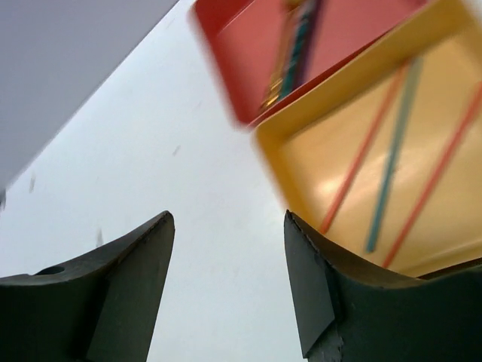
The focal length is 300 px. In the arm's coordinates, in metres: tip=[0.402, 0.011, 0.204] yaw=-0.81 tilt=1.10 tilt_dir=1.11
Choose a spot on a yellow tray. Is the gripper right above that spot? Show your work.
Yellow tray: at (301, 154)
Spot straight below the gripper: (337, 218)
Error right in the image ~ -0.038 m
Error up in the image ~ 0.071 m
Image right, in the arm's axes = (cos(yaw), sin(yaw)) = (cos(-0.81), sin(-0.81)) = (0.689, -0.724)
Image up, in the arm's axes = (-sin(yaw), cos(yaw)) = (0.724, 0.689)
Move = error right * image right + error up * image up = -0.038 * (0.689, -0.724) + 0.071 * (0.724, 0.689) = (0.025, 0.076) m
Goal = tip + move = (0.402, 0.011) + (0.025, 0.076) = (0.427, 0.087) m
Distance to move = sqrt(0.025**2 + 0.076**2) = 0.080 m
Lined up (within 0.02 m)? 0.080 >= 0.02, so no
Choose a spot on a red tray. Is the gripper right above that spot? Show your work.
Red tray: at (354, 31)
Spot straight below the gripper: (337, 218)
Error right in the image ~ 0.026 m
Error up in the image ~ 0.197 m
Image right, in the arm's axes = (cos(yaw), sin(yaw)) = (cos(-0.81), sin(-0.81)) = (0.689, -0.724)
Image up, in the arm's axes = (-sin(yaw), cos(yaw)) = (0.724, 0.689)
Move = error right * image right + error up * image up = 0.026 * (0.689, -0.724) + 0.197 * (0.724, 0.689) = (0.161, 0.117) m
Goal = tip + move = (0.402, 0.011) + (0.161, 0.117) = (0.563, 0.128) m
Distance to move = sqrt(0.161**2 + 0.117**2) = 0.199 m
Lined up (within 0.02 m)? 0.199 >= 0.02, so no
